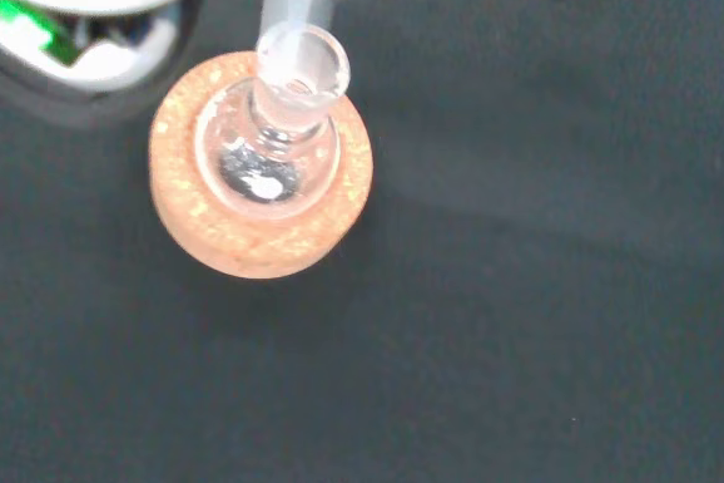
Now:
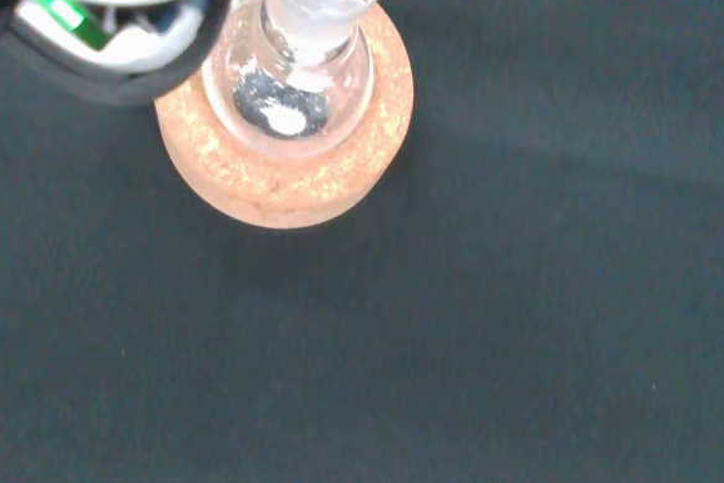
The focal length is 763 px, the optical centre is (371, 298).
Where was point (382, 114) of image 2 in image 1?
[346, 184]
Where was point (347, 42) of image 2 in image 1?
[319, 124]
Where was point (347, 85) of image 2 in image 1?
[317, 160]
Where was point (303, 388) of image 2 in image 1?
[272, 419]
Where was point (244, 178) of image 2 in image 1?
[228, 236]
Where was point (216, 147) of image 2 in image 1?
[204, 210]
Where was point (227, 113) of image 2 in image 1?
[215, 182]
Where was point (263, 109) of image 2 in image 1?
[246, 179]
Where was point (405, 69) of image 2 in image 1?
[365, 147]
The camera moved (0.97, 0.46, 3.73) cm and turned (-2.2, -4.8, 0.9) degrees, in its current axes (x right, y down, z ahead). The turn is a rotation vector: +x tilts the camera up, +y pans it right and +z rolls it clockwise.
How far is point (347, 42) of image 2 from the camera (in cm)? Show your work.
In image 1: (319, 124)
Lens distortion: small
Without the rotation = (319, 124) rotated by (2.2, 4.8, -0.9) degrees = (380, 94)
Disparity in y = 94 − 42 = 52 px
Pixels from centre = 94 − 298 = -204 px
Depth = (focal length × move down − pixels from centre × move ahead) / disparity = (763 × 0.46 − (-204) × 3.73) / 52 = (350.98 − (-760.92)) / 52 = 1111.9 / 52 = 21.4 cm
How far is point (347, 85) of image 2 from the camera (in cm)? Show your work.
In image 1: (317, 160)
Lens distortion: small
Without the rotation = (317, 160) rotated by (2.2, 4.8, -0.9) degrees = (378, 130)
Disparity in y = 130 − 85 = 45 px
Pixels from centre = 130 − 298 = -168 px
Depth = (focal length × move down − pixels from centre × move ahead) / disparity = (763 × 0.46 − (-168) × 3.73) / 45 = (350.98 − (-626.64)) / 45 = 977.62 / 45 = 21.7 cm
